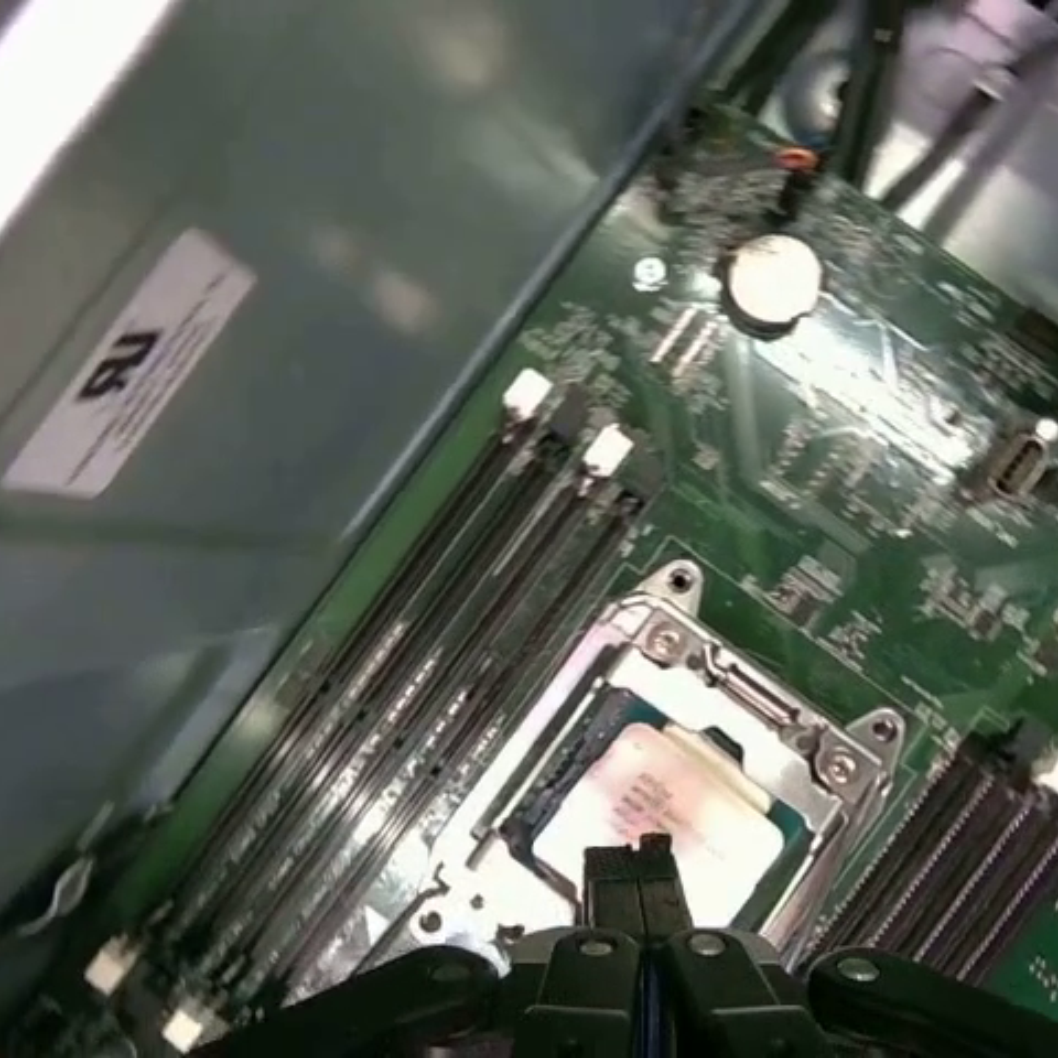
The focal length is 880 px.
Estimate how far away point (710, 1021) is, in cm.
9.2
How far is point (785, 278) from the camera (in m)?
0.19
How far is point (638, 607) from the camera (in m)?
0.19
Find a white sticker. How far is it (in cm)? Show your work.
Location: (197, 285)
Endpoints: (46, 493), (222, 250)
Size in pixels = √((222 - 46)² + (493 - 250)²) = 300 px
True size ≈ 3.0 cm
Distance = focal length · true size / size in pixels = 880 · 3.0 / 300 = 8.8 cm
